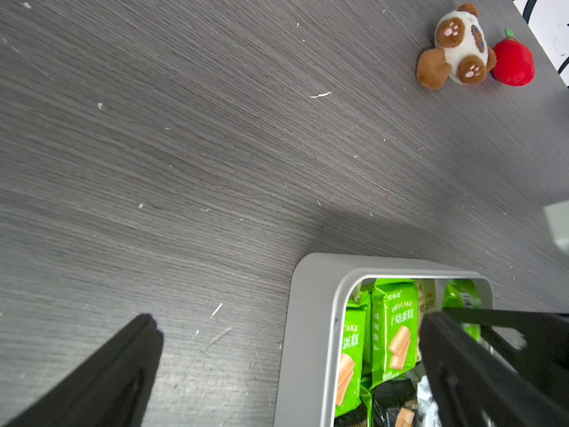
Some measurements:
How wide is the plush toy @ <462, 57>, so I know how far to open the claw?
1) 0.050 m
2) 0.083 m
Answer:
2)
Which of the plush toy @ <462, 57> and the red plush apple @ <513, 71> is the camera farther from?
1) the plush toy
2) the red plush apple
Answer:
2)
